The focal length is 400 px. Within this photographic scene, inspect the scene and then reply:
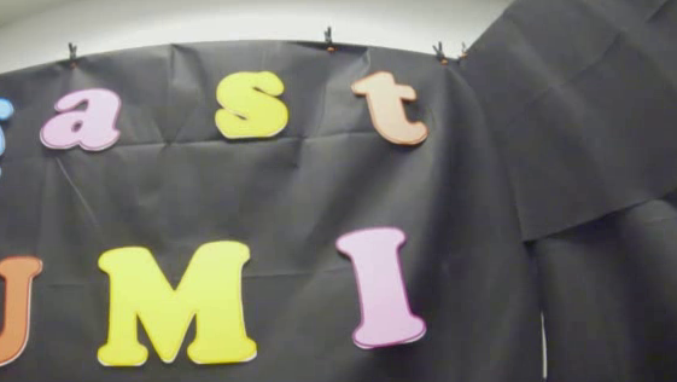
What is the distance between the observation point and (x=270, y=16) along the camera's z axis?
5.895 feet

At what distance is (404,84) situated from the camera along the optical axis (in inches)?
47.67

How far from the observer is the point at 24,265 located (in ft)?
2.194

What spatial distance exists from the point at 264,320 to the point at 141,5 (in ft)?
6.537

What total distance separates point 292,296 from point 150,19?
1.751 meters

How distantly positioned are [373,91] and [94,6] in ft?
5.799

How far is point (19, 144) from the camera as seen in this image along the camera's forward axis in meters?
0.802

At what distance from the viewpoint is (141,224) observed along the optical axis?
2.699 ft

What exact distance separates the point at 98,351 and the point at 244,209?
0.514m

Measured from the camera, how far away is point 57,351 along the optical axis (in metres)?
0.614

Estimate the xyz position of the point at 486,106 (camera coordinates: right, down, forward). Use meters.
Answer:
(0.497, -0.329, 1.186)

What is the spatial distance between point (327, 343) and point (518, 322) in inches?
20.57

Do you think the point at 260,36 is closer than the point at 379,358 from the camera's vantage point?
No

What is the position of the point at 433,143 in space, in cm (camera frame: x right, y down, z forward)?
(28.2, -16.5, 110.7)

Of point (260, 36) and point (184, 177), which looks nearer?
point (184, 177)

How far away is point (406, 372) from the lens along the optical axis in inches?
31.92

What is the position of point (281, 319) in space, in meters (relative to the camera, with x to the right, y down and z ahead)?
(-0.120, 0.322, 0.810)

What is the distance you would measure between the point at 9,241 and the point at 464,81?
1.477 meters

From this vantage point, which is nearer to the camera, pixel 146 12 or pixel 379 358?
pixel 379 358

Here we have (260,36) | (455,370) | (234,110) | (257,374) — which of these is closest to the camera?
(257,374)

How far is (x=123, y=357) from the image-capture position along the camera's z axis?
0.671 meters

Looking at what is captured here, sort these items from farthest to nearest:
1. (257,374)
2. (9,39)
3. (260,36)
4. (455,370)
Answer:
(9,39) → (260,36) → (455,370) → (257,374)

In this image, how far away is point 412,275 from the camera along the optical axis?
2.998 ft
